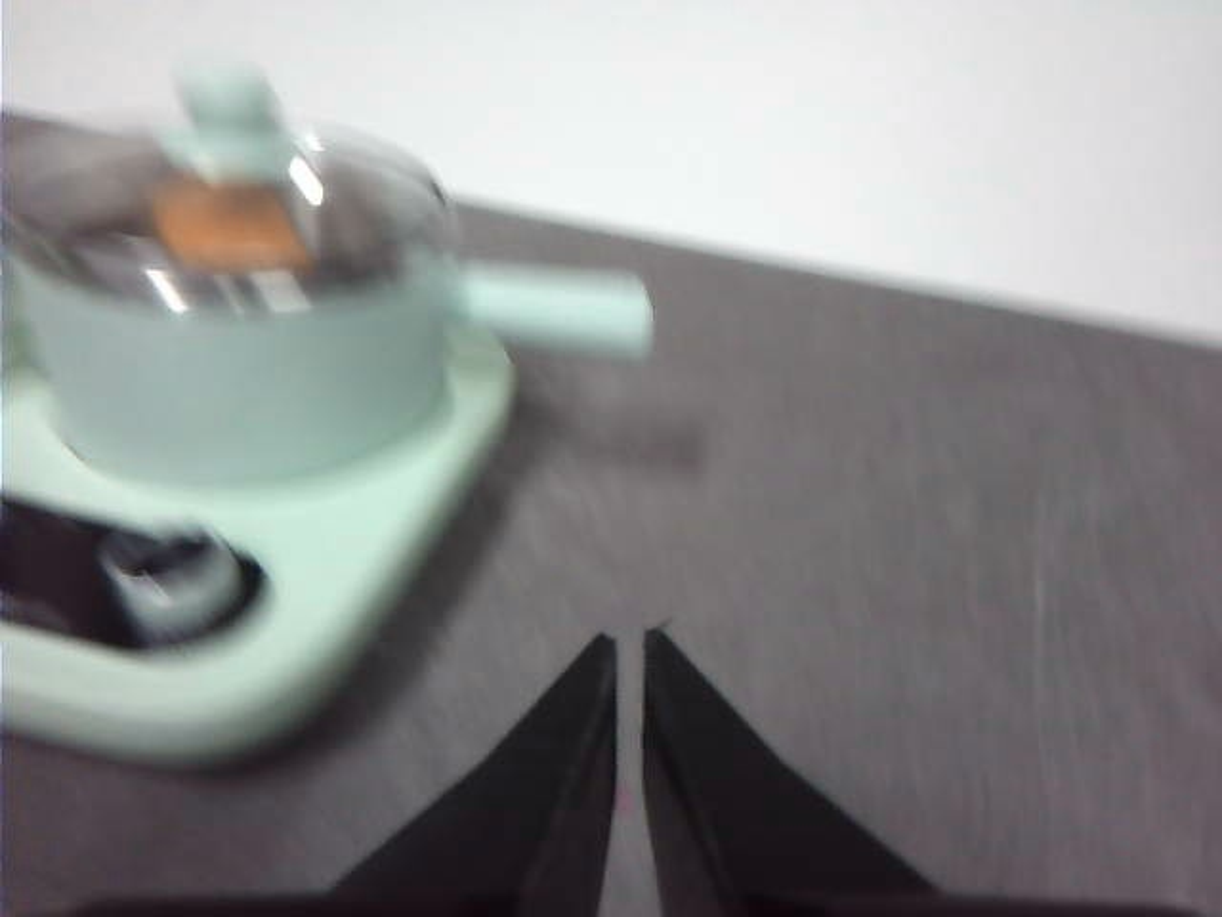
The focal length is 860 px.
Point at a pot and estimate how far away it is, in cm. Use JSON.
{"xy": [243, 285], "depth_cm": 27.2}
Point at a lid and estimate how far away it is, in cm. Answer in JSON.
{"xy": [231, 211], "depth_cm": 32.9}
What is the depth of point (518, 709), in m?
0.322
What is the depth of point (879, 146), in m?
0.666
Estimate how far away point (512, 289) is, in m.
0.351
